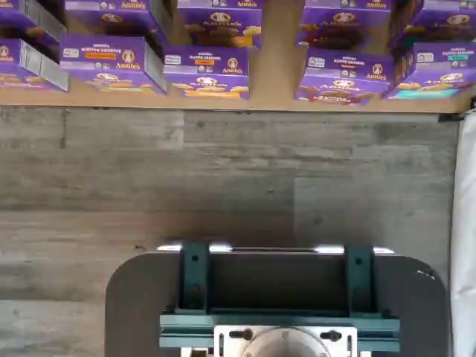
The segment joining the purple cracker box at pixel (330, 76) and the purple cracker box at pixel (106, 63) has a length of 36.0 centimetres.
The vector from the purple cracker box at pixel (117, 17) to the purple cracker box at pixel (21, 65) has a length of 17.7 centimetres.
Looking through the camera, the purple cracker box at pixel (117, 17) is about 76.5 centimetres away.
